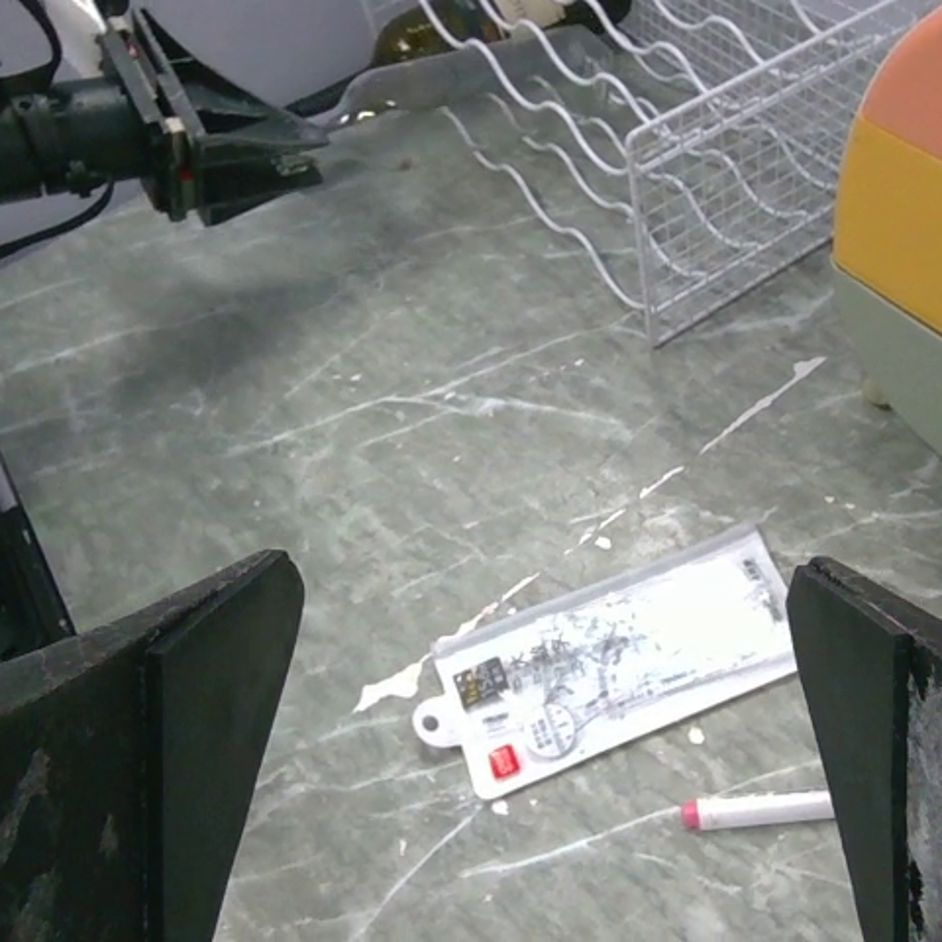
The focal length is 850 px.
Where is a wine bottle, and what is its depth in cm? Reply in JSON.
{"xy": [407, 40], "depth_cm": 64.5}
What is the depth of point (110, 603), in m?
0.477
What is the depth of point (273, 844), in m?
0.389
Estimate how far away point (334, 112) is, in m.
0.628
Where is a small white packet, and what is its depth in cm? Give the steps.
Position in the image: (627, 656)
Edges: (576, 593), (631, 738)
Apparent size = √((631 - 576)² + (738 - 593)²) = 155 px
Actual size ≈ 7.8 cm
Distance = focal length · actual size / apparent size = 850 · 7.8 / 155 = 42.8 cm
